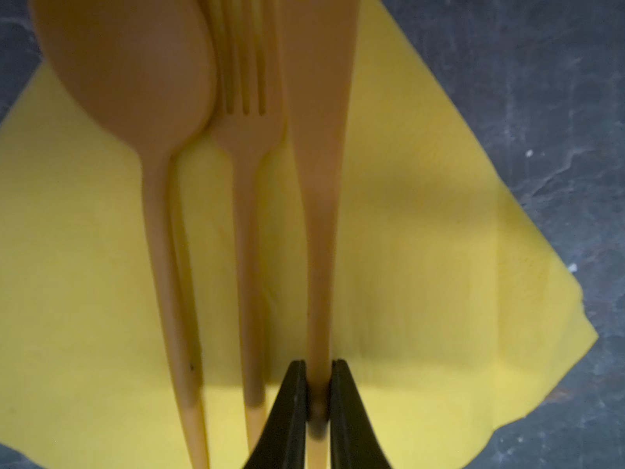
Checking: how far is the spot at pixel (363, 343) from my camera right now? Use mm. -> The camera is 101 mm from the spot at pixel (363, 343).
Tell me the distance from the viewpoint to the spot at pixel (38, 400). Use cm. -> I'd say 10.3 cm.
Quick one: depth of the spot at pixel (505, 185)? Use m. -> The depth is 0.090 m.
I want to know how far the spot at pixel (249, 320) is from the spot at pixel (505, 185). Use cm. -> They're about 10.0 cm apart.
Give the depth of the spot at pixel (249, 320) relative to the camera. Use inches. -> Roughly 3.7 in.
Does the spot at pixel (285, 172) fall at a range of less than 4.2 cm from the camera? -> no
